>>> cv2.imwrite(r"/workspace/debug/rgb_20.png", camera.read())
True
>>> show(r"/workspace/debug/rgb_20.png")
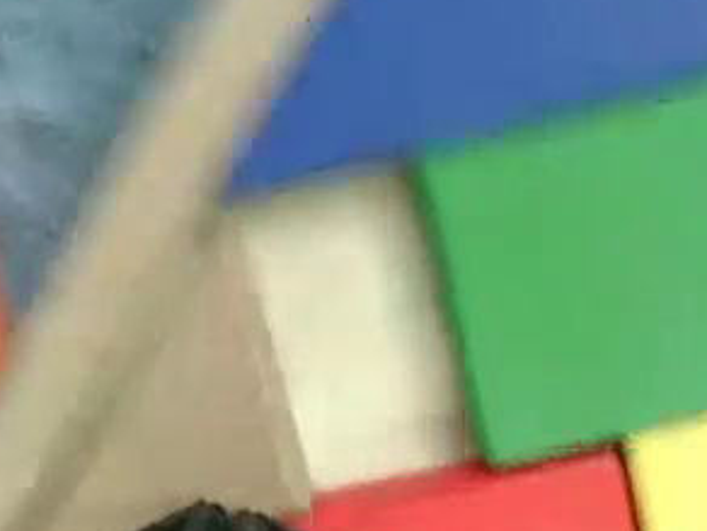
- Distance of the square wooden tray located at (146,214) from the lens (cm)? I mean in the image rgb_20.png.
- 11.5 centimeters.
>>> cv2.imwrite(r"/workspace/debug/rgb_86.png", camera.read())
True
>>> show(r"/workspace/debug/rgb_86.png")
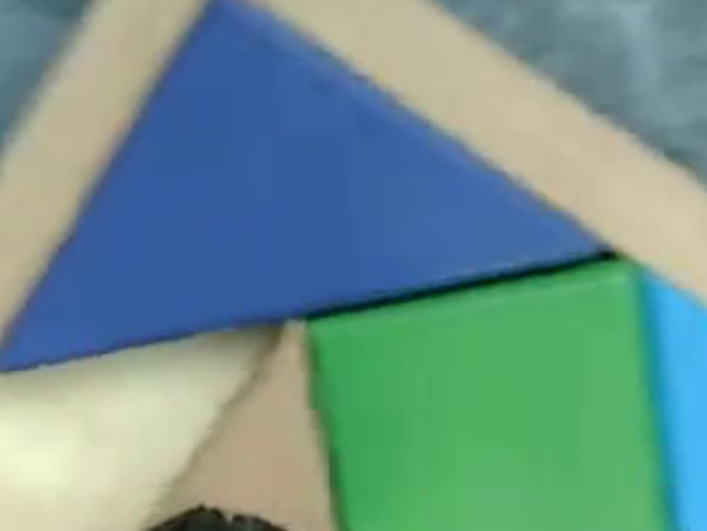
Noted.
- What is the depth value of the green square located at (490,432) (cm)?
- 11.8 centimeters.
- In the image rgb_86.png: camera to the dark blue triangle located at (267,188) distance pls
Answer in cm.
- 11.3 centimeters.
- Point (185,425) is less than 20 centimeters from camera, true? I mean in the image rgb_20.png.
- Yes.
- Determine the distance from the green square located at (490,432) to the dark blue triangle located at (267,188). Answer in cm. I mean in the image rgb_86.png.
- 3.6 centimeters.
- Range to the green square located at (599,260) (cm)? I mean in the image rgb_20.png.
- 11.5 centimeters.
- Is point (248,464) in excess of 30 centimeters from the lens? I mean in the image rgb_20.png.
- No.
